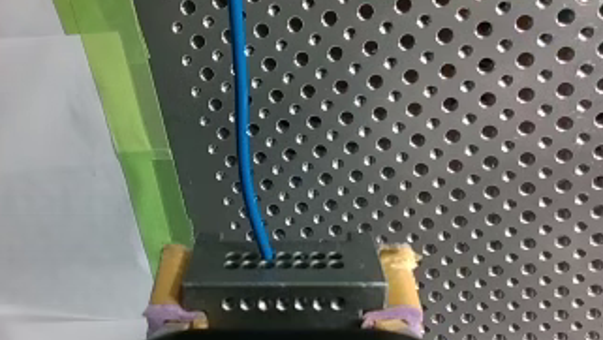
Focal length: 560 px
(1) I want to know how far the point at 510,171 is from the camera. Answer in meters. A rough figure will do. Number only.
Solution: 0.35
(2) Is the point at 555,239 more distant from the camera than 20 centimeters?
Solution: Yes.
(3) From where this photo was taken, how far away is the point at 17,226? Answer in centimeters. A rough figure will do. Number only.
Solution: 44
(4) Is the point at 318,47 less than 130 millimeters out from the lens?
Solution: No.
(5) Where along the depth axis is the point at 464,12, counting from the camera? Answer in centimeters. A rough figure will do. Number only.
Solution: 31
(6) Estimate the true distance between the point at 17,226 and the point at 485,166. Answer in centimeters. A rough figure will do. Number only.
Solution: 35
